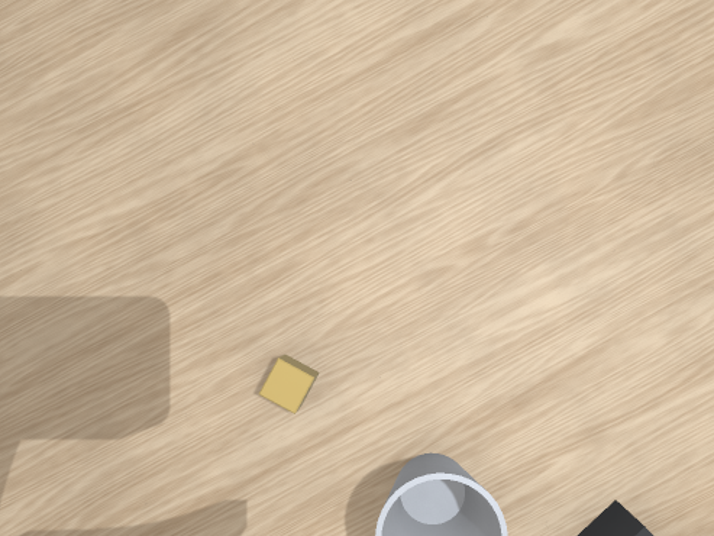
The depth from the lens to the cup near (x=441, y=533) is 341 millimeters.
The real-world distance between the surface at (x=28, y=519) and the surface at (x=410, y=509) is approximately 239 millimeters.
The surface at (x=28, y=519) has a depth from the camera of 373 millimeters.
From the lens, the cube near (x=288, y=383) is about 343 millimeters away.
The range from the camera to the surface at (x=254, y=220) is 374 millimeters.
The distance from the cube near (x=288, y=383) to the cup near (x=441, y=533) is 128 millimeters.
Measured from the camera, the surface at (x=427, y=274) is 365 millimeters away.
